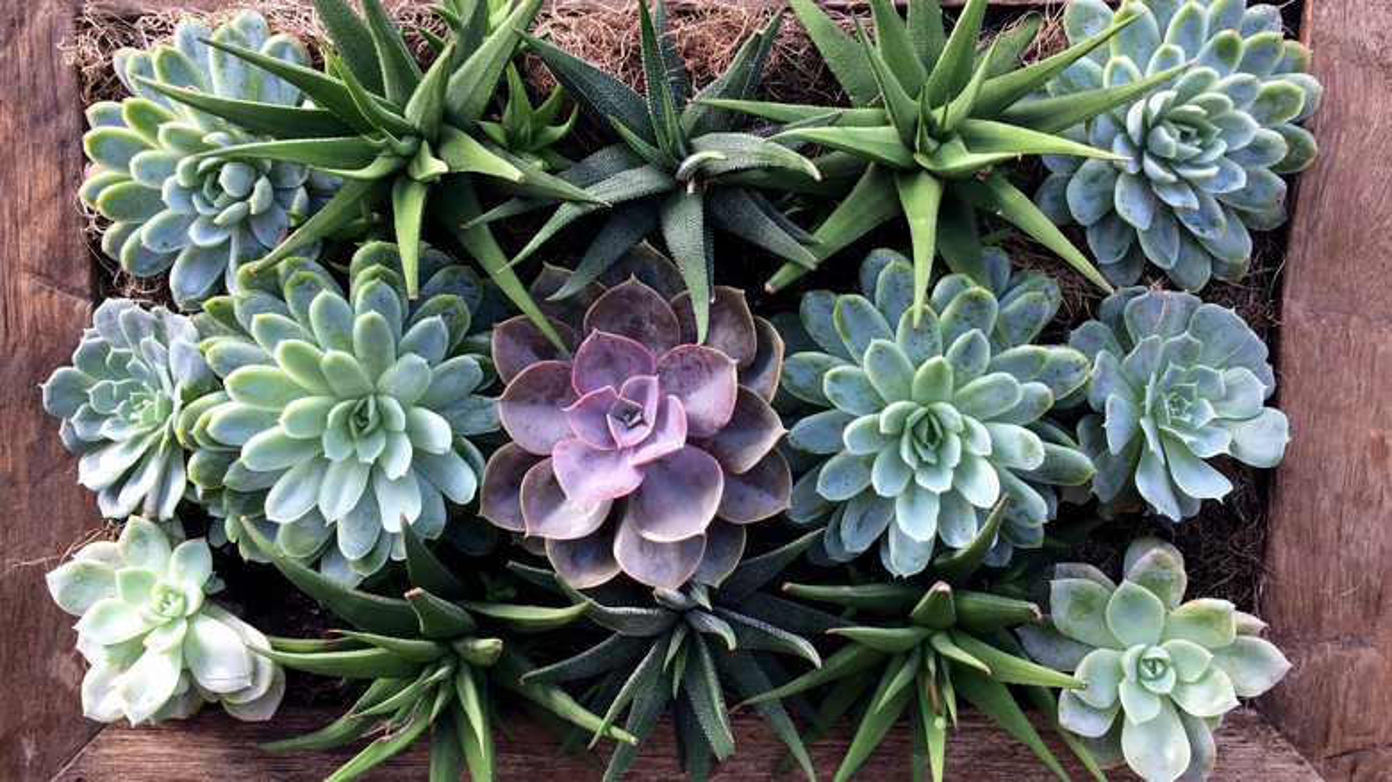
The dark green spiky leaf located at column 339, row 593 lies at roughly 15.8 in from the camera.
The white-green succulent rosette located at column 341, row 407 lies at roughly 15.9 in from the camera.
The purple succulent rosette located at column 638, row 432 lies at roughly 15.6 in from the camera.
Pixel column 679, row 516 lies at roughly 15.7 in from the camera.
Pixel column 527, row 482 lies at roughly 16.1 in from the camera.
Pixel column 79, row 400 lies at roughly 18.0 in from the camera.
